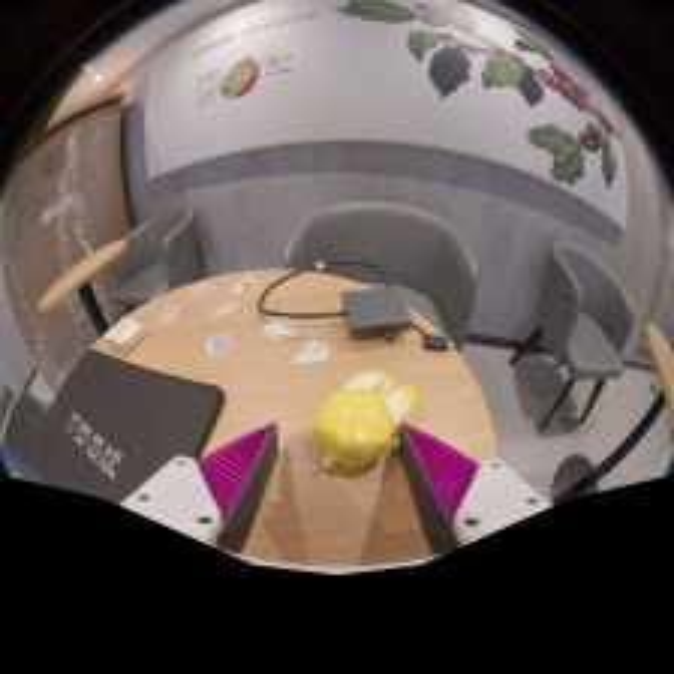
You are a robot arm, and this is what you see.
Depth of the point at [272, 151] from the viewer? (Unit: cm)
102.0

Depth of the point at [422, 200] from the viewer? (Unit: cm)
104.1

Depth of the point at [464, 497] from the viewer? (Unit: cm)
7.7

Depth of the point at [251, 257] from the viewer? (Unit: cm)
146.9

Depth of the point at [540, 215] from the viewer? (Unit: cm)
87.5

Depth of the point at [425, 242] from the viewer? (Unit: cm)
91.9

